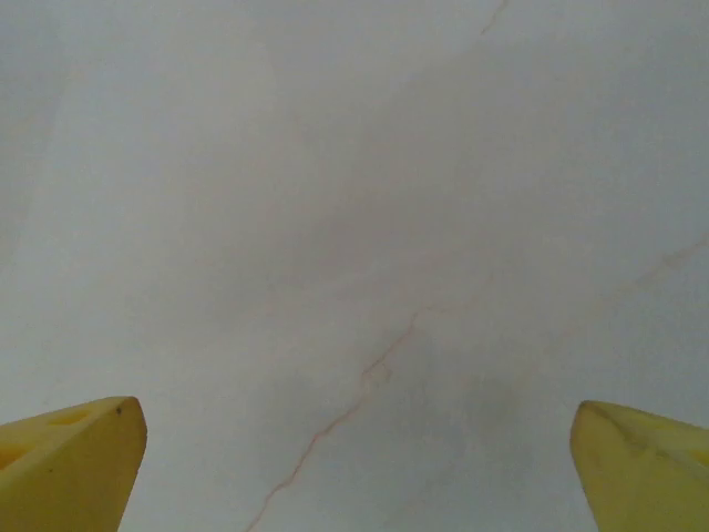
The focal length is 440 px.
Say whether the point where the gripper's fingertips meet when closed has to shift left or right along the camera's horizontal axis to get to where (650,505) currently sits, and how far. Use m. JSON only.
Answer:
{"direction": "right", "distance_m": 0.048}

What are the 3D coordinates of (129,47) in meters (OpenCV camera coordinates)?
(-0.104, -0.102, 0.200)

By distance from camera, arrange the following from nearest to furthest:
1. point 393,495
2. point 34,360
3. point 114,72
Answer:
point 393,495 → point 34,360 → point 114,72

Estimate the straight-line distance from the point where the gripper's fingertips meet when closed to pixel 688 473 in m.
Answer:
0.057

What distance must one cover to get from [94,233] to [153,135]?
0.161 ft

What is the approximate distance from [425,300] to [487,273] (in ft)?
0.085

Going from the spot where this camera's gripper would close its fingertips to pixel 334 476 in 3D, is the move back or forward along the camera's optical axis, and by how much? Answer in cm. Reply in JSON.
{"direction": "forward", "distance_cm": 6.1}

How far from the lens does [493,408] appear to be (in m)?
0.155

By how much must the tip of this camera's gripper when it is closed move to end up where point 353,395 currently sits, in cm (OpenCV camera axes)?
(-0.1, 1.4, 6.6)

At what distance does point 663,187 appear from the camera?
6.51 inches

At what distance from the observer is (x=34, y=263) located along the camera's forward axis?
18.2 cm

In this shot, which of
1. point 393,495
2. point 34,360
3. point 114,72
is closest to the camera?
point 393,495

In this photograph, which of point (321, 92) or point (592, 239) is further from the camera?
point (321, 92)

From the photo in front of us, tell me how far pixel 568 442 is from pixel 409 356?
6.2 cm

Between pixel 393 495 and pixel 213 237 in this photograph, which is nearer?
pixel 393 495

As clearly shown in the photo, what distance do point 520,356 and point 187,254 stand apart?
0.442 feet

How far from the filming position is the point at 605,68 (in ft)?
0.583

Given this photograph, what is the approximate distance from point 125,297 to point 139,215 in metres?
0.035

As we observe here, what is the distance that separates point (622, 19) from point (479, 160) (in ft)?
0.289

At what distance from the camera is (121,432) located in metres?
0.087

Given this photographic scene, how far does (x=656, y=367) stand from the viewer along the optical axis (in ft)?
0.500

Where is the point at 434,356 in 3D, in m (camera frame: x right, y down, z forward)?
(0.030, 0.033, 0.160)

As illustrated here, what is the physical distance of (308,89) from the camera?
0.188 meters

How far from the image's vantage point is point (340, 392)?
0.160 metres

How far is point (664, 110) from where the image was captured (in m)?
0.172

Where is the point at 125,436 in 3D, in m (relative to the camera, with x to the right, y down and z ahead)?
(-0.046, 0.035, 0.088)
